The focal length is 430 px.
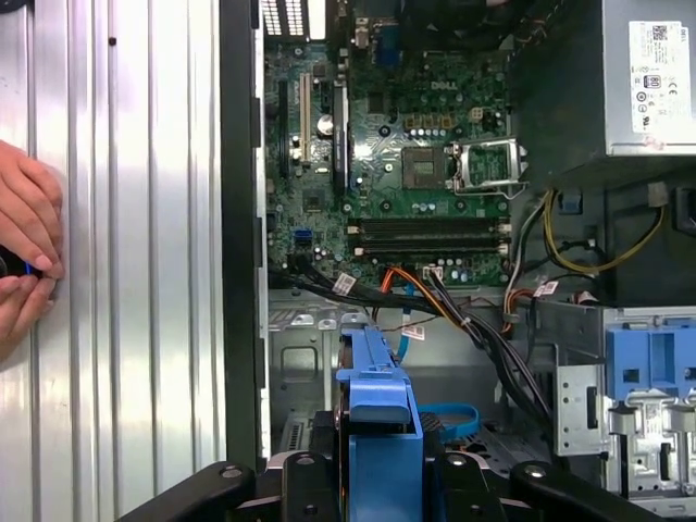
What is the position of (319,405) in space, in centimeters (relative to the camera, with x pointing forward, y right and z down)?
(43.9, -2.7, 14.2)

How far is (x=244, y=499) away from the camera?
4.06 inches

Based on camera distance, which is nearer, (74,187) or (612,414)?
(612,414)

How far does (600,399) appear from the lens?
28.8cm

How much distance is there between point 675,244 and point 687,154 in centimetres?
9.2

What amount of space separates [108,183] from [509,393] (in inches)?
16.69

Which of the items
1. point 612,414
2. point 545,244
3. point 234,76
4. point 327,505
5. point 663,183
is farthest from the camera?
point 545,244

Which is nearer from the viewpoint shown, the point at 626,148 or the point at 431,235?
the point at 626,148

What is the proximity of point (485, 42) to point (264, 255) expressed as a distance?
278mm

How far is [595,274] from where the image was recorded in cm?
39.0

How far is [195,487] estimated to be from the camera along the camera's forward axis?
0.330 feet

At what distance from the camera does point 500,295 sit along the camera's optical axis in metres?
0.439

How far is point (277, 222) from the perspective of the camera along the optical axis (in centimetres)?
42.2

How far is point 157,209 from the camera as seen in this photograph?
1.438 ft

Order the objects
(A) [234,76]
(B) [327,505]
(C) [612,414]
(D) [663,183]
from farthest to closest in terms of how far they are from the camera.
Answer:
(D) [663,183] → (C) [612,414] → (A) [234,76] → (B) [327,505]

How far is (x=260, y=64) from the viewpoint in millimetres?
274

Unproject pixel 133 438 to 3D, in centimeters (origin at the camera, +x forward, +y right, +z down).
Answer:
(43.5, -21.6, 17.6)

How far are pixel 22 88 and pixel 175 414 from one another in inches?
14.43

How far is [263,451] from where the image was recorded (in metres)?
0.272

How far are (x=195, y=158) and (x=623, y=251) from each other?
0.440 m

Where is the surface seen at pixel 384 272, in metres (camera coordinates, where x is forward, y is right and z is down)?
(0.419, 0.038, 0.006)

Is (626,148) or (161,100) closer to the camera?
(626,148)

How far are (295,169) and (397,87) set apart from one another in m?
0.132
